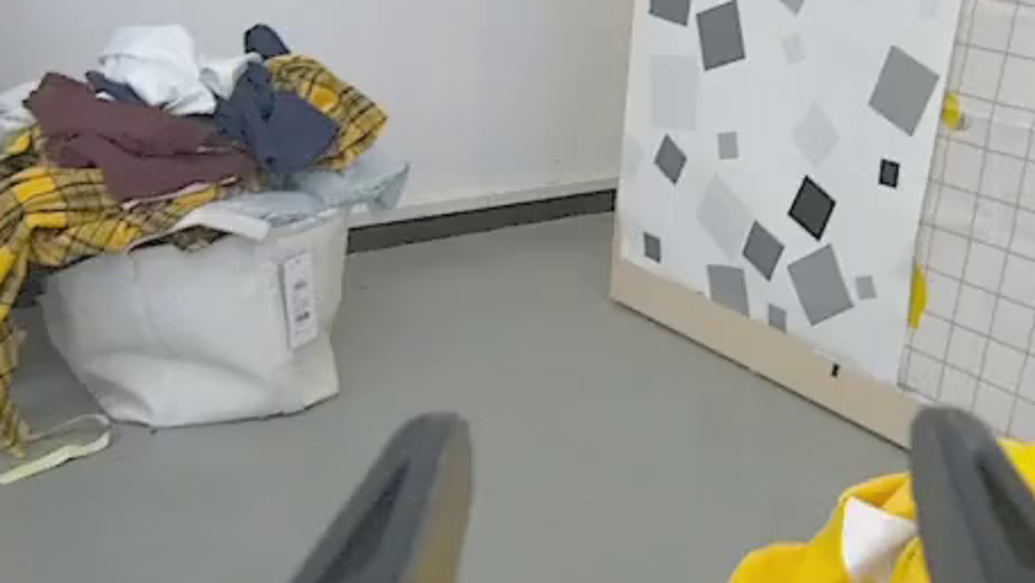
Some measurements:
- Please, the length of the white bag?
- around 0.34m
